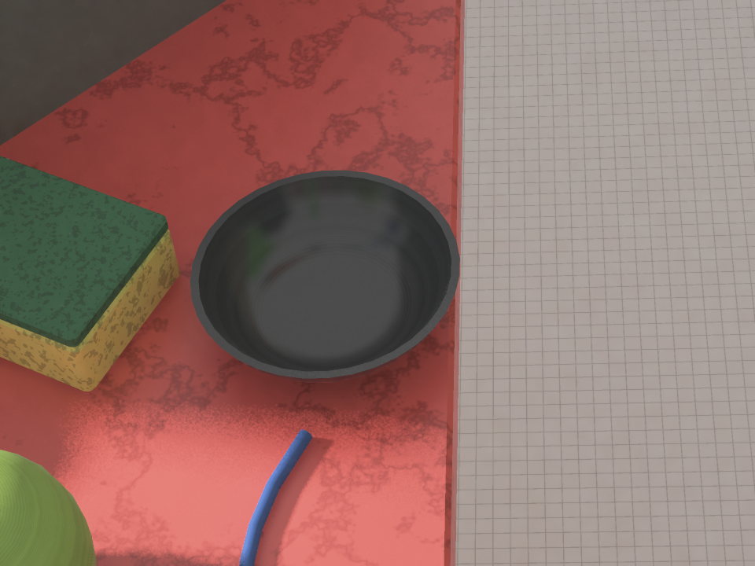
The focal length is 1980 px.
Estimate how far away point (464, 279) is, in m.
1.689
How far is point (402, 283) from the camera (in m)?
0.714
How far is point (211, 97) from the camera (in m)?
0.791
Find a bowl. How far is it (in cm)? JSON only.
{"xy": [325, 275], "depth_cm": 72.1}
